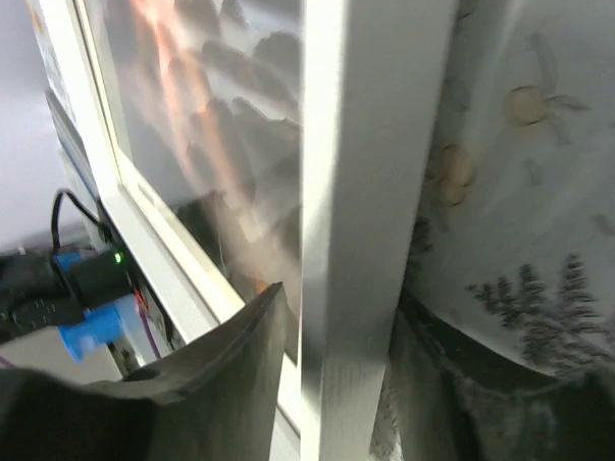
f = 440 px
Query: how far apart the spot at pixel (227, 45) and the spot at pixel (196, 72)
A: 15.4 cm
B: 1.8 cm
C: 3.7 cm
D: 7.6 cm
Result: C: 3.7 cm
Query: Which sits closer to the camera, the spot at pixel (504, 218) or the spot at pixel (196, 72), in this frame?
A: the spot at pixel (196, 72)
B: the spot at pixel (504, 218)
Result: B: the spot at pixel (504, 218)
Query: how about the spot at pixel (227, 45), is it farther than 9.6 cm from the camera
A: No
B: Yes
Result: B: Yes
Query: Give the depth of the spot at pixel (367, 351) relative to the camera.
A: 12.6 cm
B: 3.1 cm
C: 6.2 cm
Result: A: 12.6 cm
